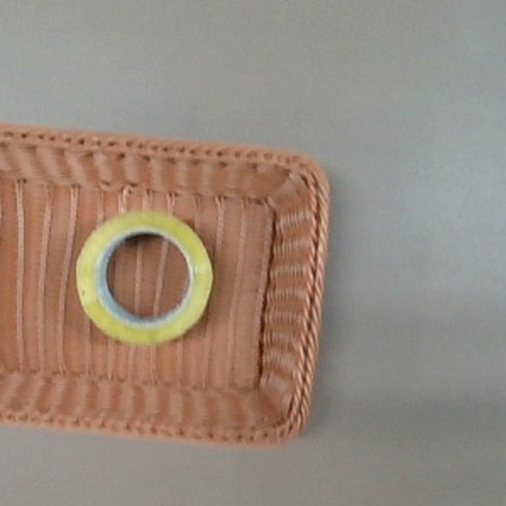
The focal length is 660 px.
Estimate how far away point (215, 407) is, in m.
0.586
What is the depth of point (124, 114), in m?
0.583
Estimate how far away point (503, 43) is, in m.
0.573
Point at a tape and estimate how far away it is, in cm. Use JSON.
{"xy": [122, 325], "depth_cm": 55.3}
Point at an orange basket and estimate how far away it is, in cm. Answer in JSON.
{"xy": [5, 200], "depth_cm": 58.8}
